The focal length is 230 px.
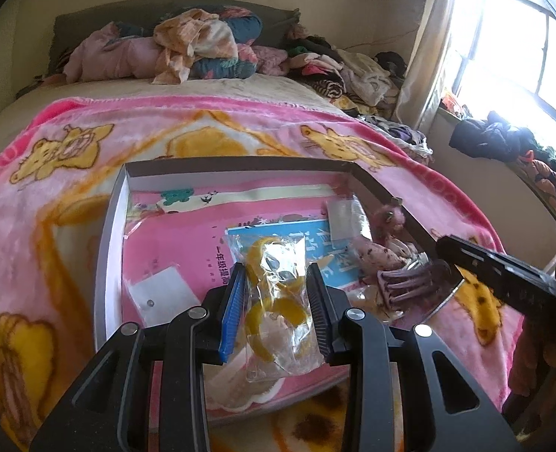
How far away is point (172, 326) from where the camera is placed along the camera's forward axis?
69mm

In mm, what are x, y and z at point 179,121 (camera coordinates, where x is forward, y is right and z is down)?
(375, -188, -198)

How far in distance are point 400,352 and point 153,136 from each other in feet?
1.328

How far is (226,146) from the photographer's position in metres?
0.337

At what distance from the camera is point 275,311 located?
0.110 metres

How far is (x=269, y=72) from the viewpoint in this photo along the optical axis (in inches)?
49.80

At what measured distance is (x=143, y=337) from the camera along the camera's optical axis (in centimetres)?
6.4

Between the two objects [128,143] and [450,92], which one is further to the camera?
[450,92]

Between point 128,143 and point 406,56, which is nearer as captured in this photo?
point 128,143

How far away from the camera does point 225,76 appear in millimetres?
886

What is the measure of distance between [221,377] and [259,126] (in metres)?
0.447

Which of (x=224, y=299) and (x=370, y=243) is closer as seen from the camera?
(x=224, y=299)

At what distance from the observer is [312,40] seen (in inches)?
54.87

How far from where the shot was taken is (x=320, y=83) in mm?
1299

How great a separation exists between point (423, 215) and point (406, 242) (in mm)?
147

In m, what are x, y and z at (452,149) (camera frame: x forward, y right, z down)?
(1.267, 1.299, -0.548)

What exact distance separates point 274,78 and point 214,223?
1.287 metres

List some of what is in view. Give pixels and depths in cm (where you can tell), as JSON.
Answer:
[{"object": "shallow box", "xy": [237, 163], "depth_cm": 25.0}, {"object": "clear bag", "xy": [344, 216]}, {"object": "stud", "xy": [150, 303], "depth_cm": 12.7}]
